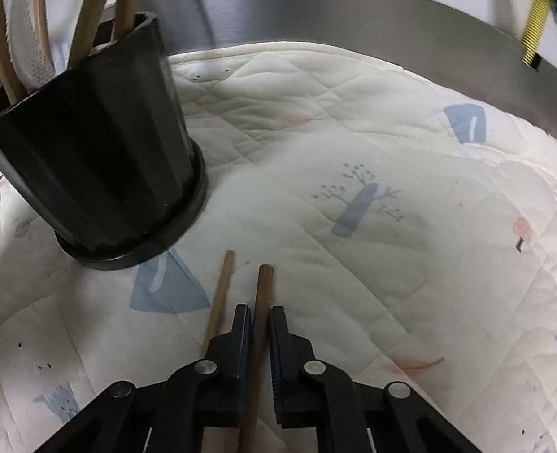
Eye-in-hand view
[INFO] distance from camera to the dark wooden chopstick @ column 263, row 288: 13 cm
[INFO] relative depth the surface at column 412, row 49 wrt the holder @ column 99, row 163: 9 cm
[INFO] farther item, the paler chopstick @ column 222, row 288 vs the cloth @ column 390, row 180: The cloth
[INFO] distance from camera to the surface at column 189, row 412: 6 cm
[INFO] the surface at column 235, row 199 distance from viewpoint: 16 cm
[INFO] more distant: the surface at column 303, row 445 or the surface at column 442, row 115: The surface at column 442, row 115
[INFO] estimated depth of the surface at column 44, row 384: 9 cm
